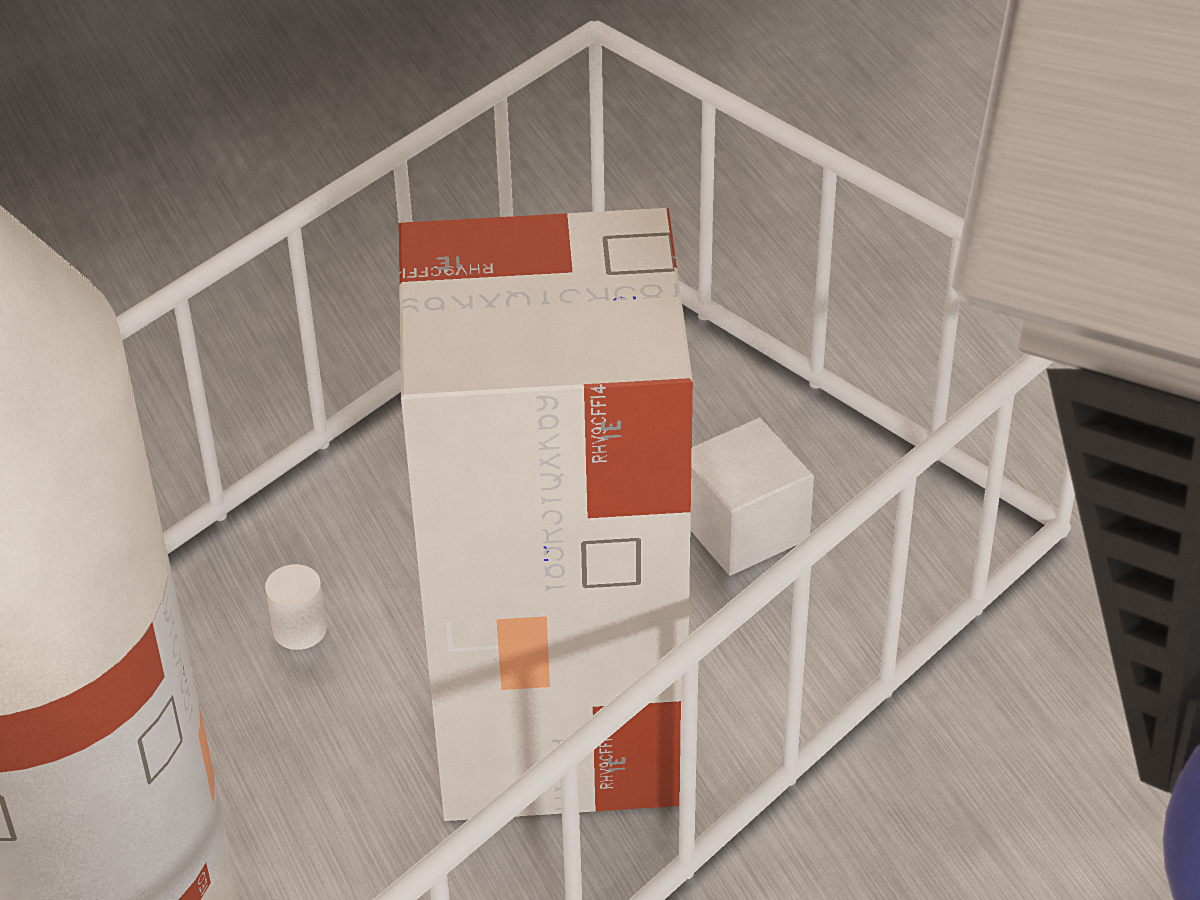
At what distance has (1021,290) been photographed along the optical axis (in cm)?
34.9

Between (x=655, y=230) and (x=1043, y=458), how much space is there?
0.250m

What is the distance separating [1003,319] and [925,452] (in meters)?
0.216

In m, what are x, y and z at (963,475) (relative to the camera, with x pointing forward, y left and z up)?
(0.862, -0.130, -0.009)

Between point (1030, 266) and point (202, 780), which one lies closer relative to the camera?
point (1030, 266)

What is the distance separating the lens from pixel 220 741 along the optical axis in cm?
78.3

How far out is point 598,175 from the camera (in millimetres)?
921

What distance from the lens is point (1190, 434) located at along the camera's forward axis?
1.089 feet

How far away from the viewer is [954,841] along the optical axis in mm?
751

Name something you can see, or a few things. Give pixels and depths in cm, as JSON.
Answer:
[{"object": "box", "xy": [548, 493], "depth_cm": 65.6}, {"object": "cube", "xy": [749, 496], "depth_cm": 81.0}]

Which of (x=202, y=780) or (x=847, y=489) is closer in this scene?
(x=202, y=780)

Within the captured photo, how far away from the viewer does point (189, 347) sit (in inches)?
31.22

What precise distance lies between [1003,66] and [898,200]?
453 millimetres

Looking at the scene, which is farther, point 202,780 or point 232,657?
point 232,657

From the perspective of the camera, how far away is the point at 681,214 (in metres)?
0.967

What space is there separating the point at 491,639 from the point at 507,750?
5.2 centimetres

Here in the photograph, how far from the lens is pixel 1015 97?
35.0 centimetres

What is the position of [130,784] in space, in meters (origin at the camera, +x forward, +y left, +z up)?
(0.635, 0.123, -0.088)
